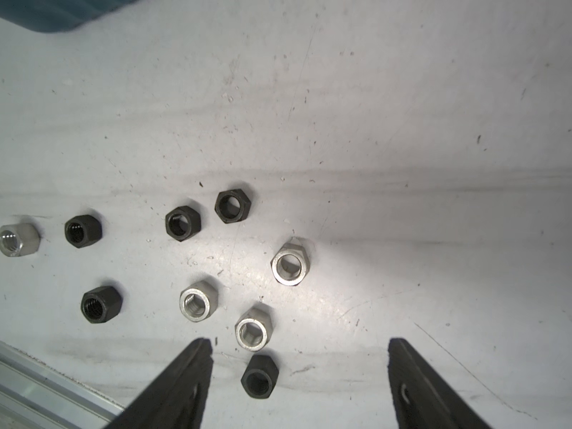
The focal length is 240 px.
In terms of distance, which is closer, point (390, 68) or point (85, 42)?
point (390, 68)

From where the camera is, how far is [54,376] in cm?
22.2

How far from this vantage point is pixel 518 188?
0.135 meters

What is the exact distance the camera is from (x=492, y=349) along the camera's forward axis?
0.480 feet

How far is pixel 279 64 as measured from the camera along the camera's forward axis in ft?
0.512

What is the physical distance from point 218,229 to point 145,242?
0.060 meters

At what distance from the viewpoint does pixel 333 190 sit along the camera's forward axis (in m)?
0.157

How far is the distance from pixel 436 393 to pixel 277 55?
0.175 metres

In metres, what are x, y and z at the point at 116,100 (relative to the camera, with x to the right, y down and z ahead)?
(-0.121, -0.077, 0.181)

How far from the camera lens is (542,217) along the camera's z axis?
0.441 feet

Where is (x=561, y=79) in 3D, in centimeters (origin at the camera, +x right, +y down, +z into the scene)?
(15.6, -7.1, 12.7)

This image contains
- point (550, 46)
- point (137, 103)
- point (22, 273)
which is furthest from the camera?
point (22, 273)

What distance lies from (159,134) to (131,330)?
146mm

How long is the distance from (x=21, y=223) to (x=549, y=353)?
0.387m

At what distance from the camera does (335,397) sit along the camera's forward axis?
0.560 ft

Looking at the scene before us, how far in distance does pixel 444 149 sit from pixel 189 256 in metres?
0.186

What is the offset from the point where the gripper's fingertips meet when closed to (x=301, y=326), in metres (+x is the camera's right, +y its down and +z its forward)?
(0.005, 0.024, 0.076)

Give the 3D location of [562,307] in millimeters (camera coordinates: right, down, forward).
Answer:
(168, 53, 136)

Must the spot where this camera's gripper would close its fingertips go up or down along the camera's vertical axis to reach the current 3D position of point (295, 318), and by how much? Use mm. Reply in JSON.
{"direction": "down", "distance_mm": 19}

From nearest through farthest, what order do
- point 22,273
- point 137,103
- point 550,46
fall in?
point 550,46 < point 137,103 < point 22,273

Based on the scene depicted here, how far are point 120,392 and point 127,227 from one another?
0.433 ft

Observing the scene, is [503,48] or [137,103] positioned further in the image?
[137,103]

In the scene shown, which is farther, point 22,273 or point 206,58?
point 22,273

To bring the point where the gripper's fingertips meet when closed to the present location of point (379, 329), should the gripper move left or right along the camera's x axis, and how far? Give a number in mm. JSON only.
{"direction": "right", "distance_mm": 58}

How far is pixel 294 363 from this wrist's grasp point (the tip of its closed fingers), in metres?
0.095

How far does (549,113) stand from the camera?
12.9 centimetres

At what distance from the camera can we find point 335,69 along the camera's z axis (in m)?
0.150
